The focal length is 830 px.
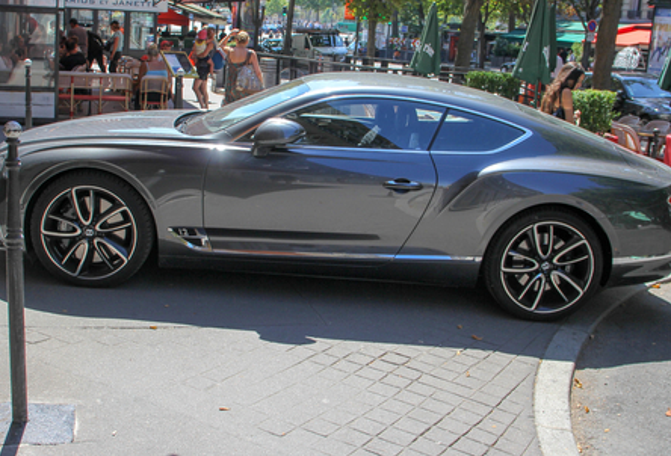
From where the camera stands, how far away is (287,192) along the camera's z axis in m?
5.35

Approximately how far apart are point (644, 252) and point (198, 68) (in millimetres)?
12284

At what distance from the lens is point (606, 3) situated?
14377 millimetres

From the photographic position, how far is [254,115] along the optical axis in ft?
18.2

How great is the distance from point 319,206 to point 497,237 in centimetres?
121

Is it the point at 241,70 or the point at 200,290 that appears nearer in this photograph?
the point at 200,290

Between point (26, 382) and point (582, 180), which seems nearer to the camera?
point (26, 382)

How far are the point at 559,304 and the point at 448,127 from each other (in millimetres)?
1415

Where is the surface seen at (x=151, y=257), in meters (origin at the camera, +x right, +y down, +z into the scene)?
(-1.31, 0.21, 5.88)

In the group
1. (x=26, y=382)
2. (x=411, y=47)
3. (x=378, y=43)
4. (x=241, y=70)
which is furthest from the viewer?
(x=378, y=43)

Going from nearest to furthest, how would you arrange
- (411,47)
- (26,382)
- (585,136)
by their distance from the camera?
(26,382) < (585,136) < (411,47)

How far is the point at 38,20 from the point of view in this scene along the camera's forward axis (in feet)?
41.0

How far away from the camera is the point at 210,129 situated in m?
5.72

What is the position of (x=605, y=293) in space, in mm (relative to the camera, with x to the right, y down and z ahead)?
(2110, 512, 6543)

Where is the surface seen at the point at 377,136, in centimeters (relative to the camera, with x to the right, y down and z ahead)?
(28, -61, 553)

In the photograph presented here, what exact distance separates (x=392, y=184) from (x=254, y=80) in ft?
23.9

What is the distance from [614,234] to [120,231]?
10.7 feet

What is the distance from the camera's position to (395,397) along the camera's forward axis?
4338 mm

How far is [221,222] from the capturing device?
5.39m

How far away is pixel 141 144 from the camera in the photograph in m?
5.38

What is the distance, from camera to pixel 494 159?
5.50m

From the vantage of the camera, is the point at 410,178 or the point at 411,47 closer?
the point at 410,178

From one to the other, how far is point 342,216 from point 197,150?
3.42ft
